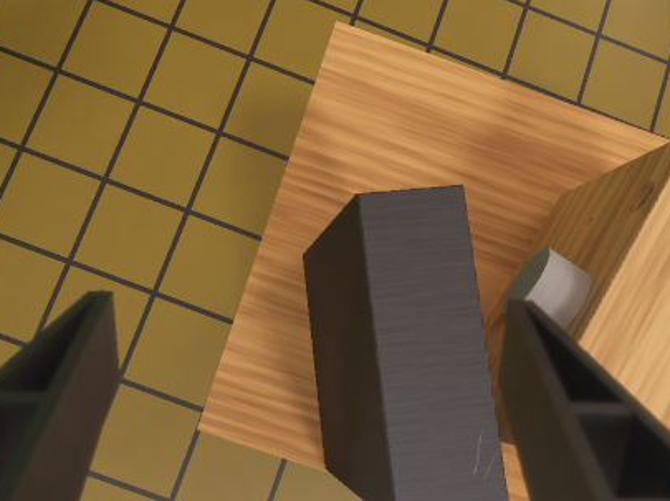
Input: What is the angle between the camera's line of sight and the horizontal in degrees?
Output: 79 degrees
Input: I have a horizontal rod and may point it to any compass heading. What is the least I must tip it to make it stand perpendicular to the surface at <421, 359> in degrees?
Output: 90 degrees
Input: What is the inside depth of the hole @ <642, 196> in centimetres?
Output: 0.4 cm
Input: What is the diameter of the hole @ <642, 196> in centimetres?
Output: 1.7 cm
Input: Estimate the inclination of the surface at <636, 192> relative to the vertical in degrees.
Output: 5 degrees
